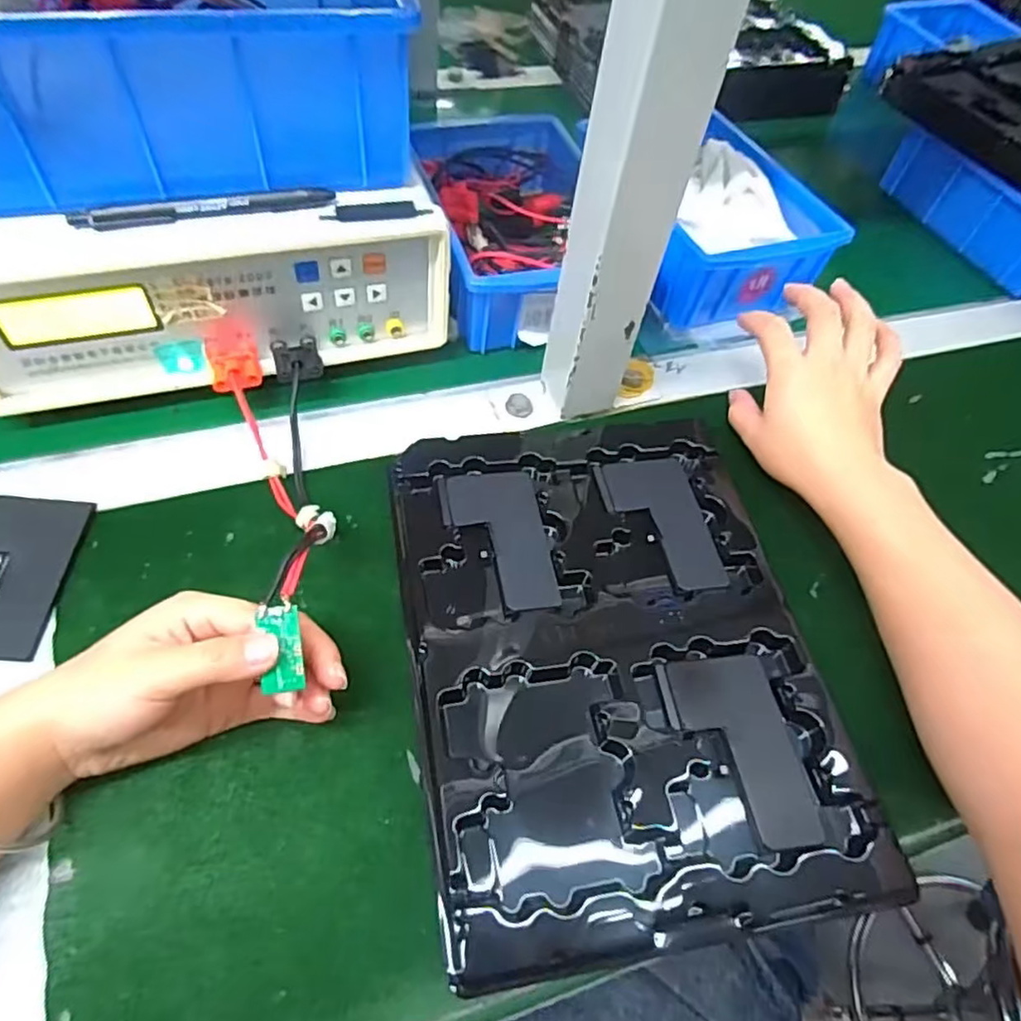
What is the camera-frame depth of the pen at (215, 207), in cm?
35.6
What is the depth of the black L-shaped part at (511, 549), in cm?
38.1
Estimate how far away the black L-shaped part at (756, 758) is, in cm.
32.6
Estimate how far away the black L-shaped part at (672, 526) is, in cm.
39.5
